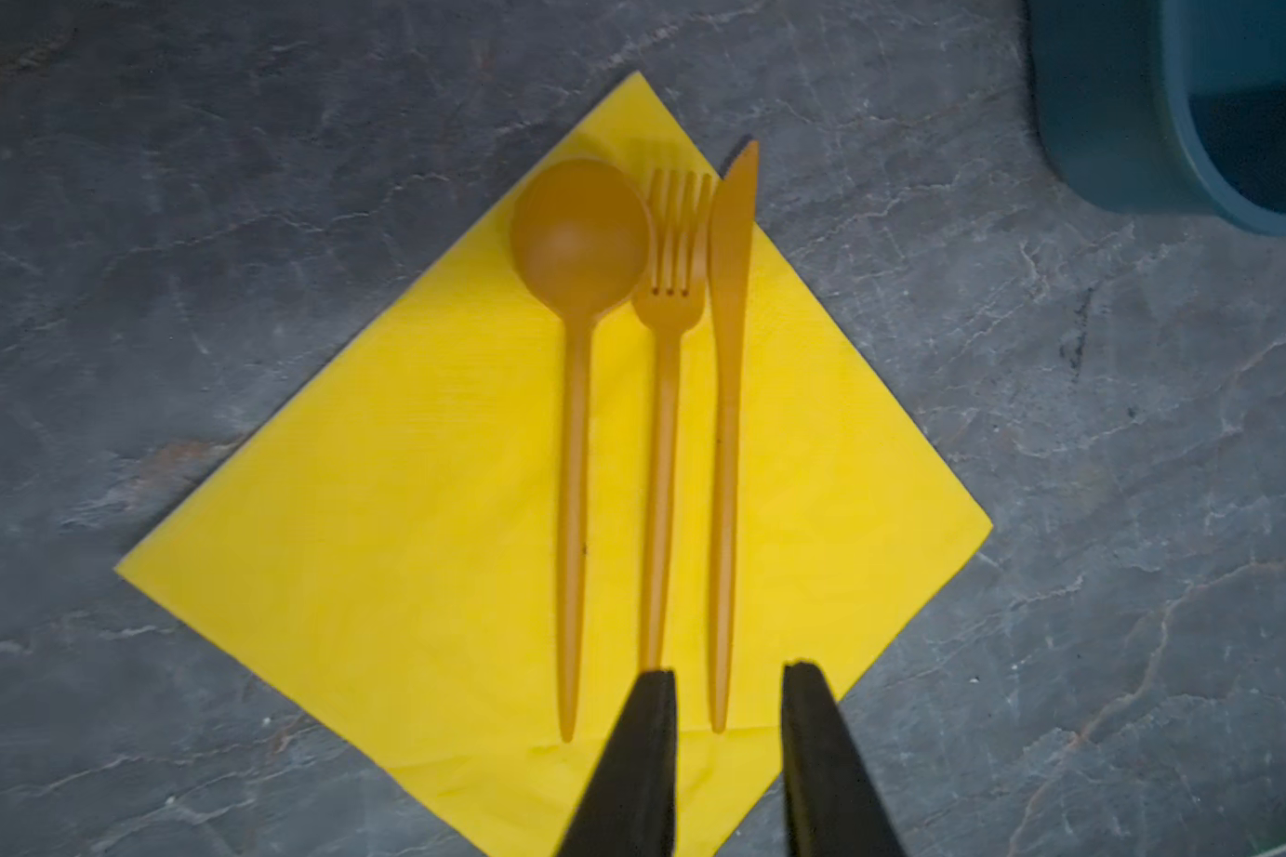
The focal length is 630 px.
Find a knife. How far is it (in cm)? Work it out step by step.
Position in the image: (733, 205)
Endpoints: (708, 667), (735, 158)
Size in the image = √((735 - 708)² + (667 - 158)²) = 510 px
Real size ≈ 16.4 cm
Depth = focal length × real size / size in the image = 630 × 16.4 / 510 = 20.3 cm
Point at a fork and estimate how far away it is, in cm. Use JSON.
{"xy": [670, 295], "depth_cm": 20.4}
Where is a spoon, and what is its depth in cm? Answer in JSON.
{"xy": [584, 213], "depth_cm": 18.0}
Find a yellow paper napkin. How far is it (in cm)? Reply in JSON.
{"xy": [354, 558], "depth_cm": 19.2}
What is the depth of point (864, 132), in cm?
21.5
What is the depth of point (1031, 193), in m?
0.233
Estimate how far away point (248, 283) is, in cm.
17.9
